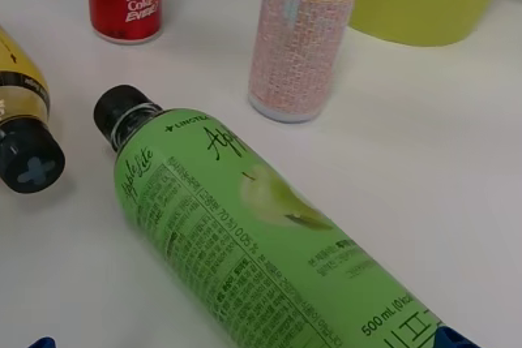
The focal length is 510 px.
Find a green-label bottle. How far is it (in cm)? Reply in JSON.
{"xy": [269, 284], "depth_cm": 18.4}
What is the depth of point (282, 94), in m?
0.318
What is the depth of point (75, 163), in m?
0.287
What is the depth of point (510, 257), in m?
0.286
